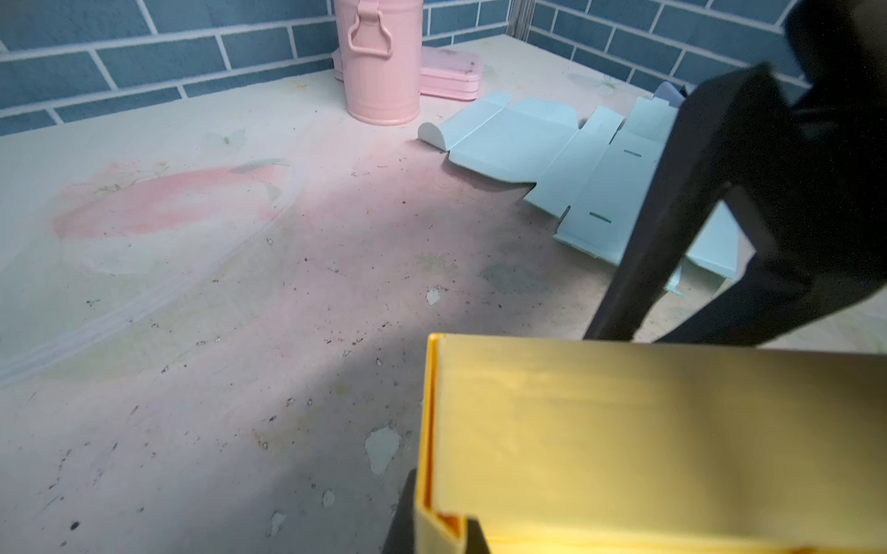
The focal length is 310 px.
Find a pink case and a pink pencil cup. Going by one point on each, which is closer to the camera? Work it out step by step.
Pink case: pixel (451, 74), depth ≈ 40.8 cm
Pink pencil cup: pixel (380, 26), depth ≈ 29.9 cm
Compare the depths: 29.9 < 40.8
Answer: pink pencil cup
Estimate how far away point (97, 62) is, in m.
0.339
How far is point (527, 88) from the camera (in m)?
0.477
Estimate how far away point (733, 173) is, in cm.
7.0
